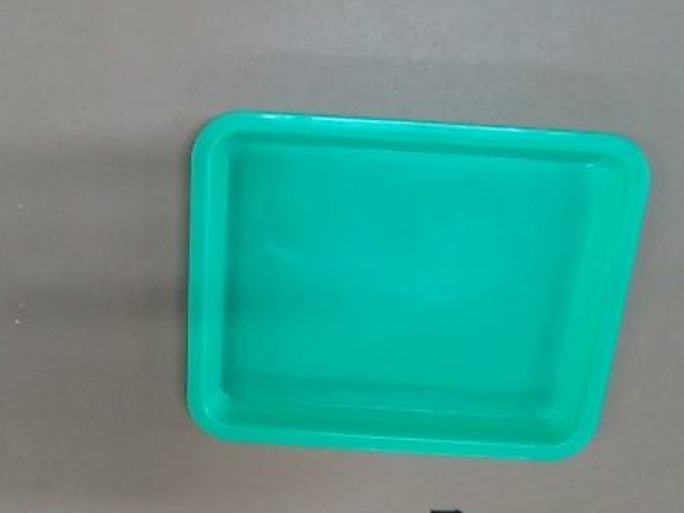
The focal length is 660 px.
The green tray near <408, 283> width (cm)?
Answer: It measures about 32.9 cm.
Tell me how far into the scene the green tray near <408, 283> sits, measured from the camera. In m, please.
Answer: Looks like 0.523 m.
